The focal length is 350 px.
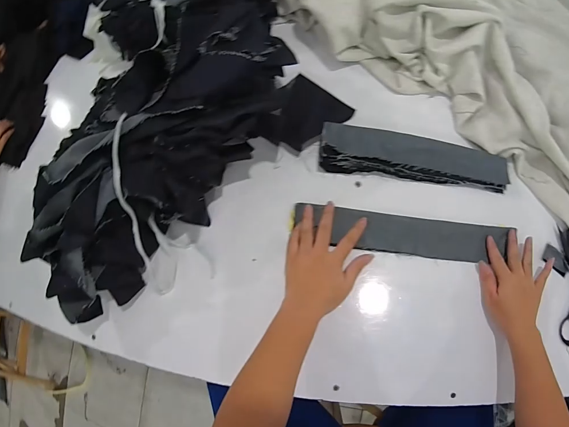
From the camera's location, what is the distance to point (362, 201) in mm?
528

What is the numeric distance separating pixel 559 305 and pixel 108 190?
0.70 m

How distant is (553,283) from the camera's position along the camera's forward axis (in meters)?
0.45

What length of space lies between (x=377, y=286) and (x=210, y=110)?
32.9cm

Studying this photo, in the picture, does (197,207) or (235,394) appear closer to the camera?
(235,394)

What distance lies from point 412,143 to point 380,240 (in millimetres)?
178

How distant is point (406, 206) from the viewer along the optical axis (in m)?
0.52

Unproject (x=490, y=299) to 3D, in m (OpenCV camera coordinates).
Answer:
(0.292, 0.126, 0.435)

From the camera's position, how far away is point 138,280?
0.50 metres

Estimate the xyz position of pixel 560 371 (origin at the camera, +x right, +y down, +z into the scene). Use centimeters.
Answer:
(43.1, 26.1, 39.7)

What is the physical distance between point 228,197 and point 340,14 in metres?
0.38

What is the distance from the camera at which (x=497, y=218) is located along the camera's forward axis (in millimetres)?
496

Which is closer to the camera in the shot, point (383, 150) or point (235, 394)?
point (235, 394)

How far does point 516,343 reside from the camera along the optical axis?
37.8 centimetres

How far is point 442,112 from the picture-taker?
0.59 m

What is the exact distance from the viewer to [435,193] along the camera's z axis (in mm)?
522

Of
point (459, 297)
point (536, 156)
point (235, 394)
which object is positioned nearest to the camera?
point (235, 394)

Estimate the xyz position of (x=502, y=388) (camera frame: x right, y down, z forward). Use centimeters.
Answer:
(30.6, 26.0, 39.5)

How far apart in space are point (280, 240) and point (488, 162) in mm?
371

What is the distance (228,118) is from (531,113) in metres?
0.49

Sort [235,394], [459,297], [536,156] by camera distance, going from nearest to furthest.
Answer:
[235,394] → [459,297] → [536,156]

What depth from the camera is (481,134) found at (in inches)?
21.14
